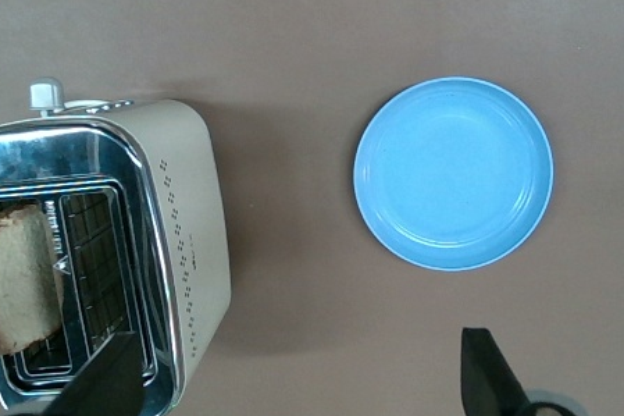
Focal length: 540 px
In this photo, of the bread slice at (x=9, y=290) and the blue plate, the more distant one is the blue plate.
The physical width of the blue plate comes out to 8 inches.
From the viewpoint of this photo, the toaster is 15 inches away.
